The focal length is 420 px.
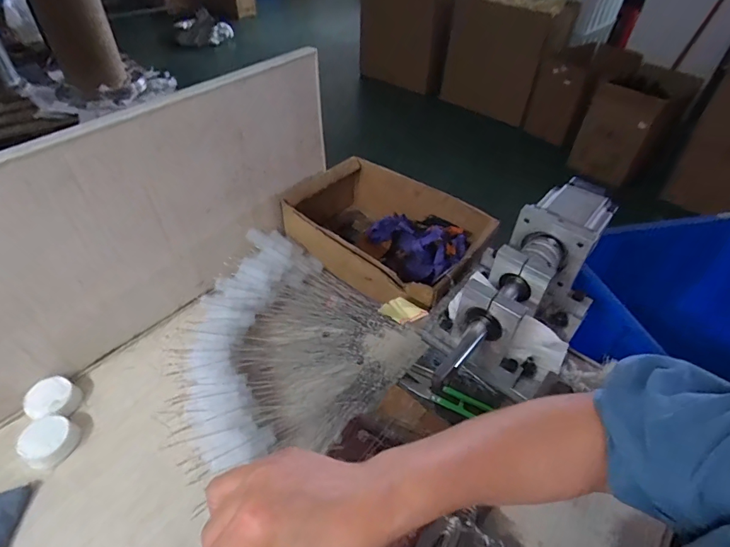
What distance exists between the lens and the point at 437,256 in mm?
605

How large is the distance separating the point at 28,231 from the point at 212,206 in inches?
8.01

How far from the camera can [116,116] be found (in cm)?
43.1

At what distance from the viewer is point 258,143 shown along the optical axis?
0.59 m

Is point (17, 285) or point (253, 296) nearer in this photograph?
point (17, 285)

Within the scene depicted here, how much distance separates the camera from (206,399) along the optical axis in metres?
0.45

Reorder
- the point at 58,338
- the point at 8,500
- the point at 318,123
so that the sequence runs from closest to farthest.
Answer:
the point at 8,500 < the point at 58,338 < the point at 318,123

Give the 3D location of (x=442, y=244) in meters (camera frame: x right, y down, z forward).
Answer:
(0.109, -0.040, 0.592)

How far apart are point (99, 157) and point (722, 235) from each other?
3.496ft

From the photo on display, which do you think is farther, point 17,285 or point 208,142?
point 208,142

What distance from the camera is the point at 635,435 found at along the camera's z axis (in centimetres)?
27.6

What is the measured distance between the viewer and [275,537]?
0.22m

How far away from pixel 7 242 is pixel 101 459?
242 mm

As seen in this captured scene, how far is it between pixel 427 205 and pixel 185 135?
0.38m

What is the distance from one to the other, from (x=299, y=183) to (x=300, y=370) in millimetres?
299

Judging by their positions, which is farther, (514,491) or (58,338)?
(58,338)

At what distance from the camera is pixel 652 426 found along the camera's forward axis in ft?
0.89

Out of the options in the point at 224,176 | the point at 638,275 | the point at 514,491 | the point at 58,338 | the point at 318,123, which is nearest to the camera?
the point at 514,491

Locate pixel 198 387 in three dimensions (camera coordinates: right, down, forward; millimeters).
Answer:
(-179, 123, 458)

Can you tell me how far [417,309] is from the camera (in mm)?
510

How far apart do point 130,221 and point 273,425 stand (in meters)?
0.28

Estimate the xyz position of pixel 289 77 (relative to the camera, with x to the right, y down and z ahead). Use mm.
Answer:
(-101, -260, 563)

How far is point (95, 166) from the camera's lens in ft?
1.42
